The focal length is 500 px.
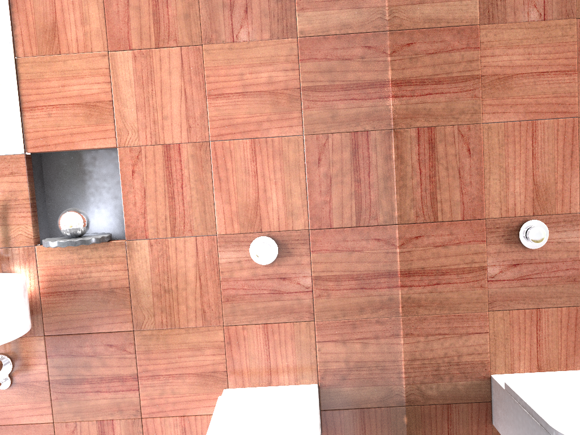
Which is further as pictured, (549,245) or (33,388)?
(33,388)

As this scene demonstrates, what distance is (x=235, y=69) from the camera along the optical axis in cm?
166

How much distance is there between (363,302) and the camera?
67.5 inches

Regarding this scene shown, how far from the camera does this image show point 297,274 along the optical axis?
1719mm

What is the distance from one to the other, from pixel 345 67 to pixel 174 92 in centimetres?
57

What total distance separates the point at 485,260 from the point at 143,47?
1311mm

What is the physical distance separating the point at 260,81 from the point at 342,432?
124 cm

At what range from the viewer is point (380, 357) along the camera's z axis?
5.68ft

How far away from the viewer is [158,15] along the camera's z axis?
5.45 feet

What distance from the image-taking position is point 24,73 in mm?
1686

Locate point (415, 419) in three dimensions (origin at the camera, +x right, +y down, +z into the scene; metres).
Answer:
(0.40, 0.64, 1.58)

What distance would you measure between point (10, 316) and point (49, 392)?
43 cm

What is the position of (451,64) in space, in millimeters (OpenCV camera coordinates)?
(323, -307, 1007)

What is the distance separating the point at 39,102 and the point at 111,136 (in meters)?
0.27

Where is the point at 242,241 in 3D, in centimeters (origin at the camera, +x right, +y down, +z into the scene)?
(-16, 8, 171)

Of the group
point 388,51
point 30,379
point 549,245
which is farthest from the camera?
point 30,379

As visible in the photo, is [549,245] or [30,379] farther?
[30,379]

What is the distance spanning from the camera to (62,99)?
1691 mm

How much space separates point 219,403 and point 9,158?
1083 mm

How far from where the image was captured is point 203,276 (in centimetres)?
173

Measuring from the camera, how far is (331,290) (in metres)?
1.71

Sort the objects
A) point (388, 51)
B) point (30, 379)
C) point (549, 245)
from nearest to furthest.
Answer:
point (549, 245)
point (388, 51)
point (30, 379)
